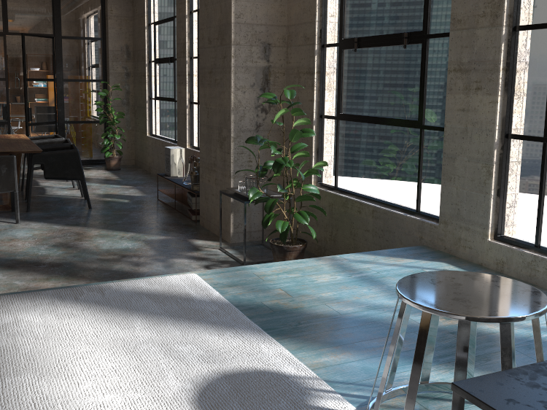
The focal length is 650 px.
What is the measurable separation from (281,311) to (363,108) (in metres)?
2.54

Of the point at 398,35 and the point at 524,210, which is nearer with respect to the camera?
the point at 524,210

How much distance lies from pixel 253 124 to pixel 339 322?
349 centimetres

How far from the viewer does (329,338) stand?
2849mm

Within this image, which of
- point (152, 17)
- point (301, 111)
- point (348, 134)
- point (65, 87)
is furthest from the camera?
point (65, 87)

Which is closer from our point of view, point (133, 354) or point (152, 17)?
point (133, 354)

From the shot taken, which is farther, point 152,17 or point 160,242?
point 152,17

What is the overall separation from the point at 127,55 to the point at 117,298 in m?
9.28

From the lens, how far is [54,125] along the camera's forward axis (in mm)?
11631

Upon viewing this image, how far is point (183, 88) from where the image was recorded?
9231 millimetres

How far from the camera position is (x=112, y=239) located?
642cm

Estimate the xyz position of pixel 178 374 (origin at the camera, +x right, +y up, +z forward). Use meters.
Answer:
(-0.36, -0.64, 2.46)

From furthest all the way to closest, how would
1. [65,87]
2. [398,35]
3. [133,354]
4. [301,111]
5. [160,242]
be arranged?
[65,87] → [160,242] → [301,111] → [398,35] → [133,354]

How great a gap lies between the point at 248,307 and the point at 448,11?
2427 millimetres

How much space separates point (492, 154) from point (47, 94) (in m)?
9.34

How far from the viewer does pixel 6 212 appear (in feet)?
25.0

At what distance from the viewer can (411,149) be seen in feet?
15.4

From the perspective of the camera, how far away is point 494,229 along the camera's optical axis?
3.97 meters

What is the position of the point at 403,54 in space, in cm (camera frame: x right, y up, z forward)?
(95, 110, 471)

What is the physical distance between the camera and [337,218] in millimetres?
5581

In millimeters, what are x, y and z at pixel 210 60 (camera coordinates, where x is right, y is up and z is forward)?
(-640, 1461, 6523)

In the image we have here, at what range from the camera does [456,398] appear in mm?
1787

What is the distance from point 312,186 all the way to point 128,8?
25.4 ft
